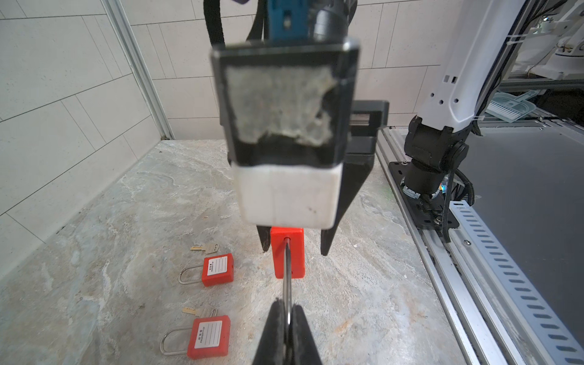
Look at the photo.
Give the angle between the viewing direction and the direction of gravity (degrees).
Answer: 52°
